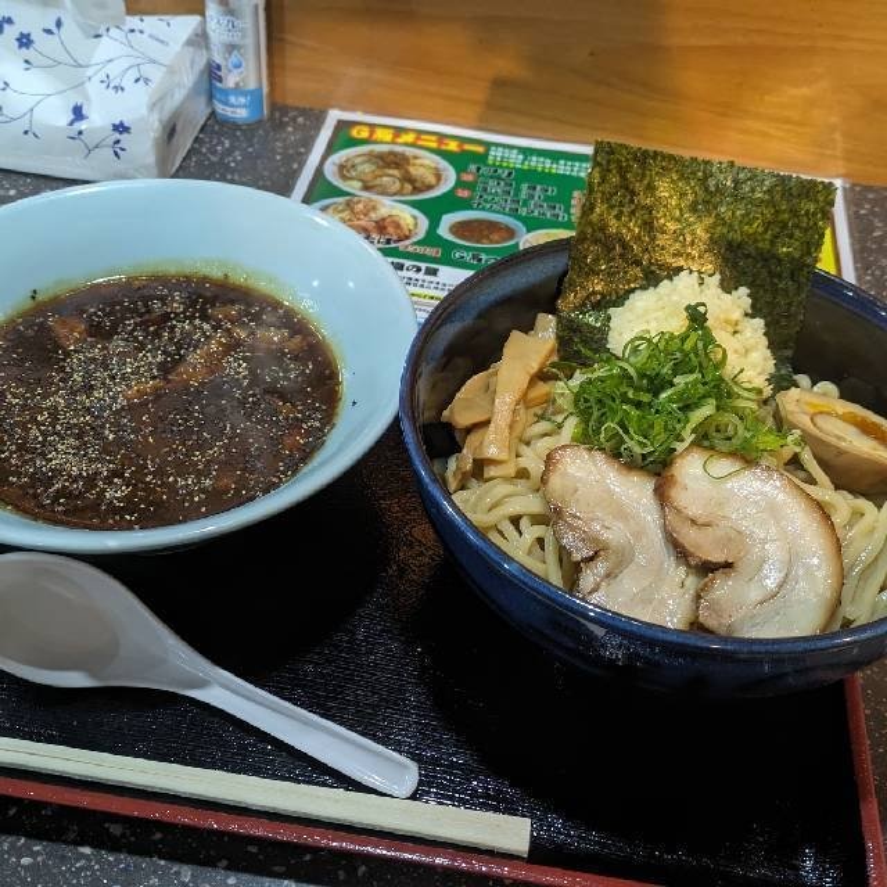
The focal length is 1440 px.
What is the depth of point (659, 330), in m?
0.573
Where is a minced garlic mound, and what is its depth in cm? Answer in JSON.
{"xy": [719, 322], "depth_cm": 57.2}
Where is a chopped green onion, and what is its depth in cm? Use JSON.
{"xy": [670, 401], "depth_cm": 54.6}
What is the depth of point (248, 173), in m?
0.828
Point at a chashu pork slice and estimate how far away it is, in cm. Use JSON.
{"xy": [753, 545], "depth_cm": 51.1}
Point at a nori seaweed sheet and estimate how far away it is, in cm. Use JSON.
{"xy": [690, 236], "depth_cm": 57.8}
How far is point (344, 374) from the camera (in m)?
0.610
